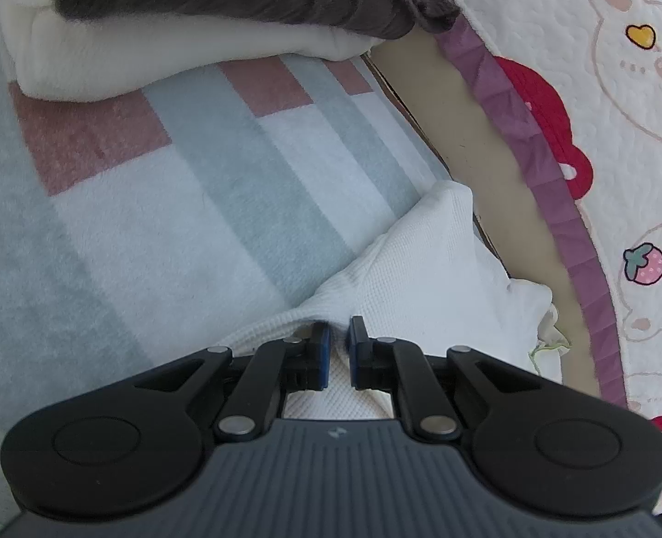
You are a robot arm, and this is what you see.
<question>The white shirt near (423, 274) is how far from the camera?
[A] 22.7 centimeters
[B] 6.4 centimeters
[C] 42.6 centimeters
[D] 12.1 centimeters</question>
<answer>[A] 22.7 centimeters</answer>
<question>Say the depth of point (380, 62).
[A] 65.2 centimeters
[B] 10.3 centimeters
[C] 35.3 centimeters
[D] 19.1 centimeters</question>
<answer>[C] 35.3 centimeters</answer>
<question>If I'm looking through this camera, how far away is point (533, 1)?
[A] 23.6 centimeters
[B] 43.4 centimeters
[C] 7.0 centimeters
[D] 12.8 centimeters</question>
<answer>[A] 23.6 centimeters</answer>
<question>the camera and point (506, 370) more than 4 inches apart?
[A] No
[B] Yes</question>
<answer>[A] No</answer>
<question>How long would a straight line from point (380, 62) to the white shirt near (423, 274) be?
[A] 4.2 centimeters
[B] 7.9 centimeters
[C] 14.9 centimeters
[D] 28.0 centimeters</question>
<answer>[D] 28.0 centimeters</answer>
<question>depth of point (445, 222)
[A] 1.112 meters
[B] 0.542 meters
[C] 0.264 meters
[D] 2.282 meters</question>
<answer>[C] 0.264 meters</answer>
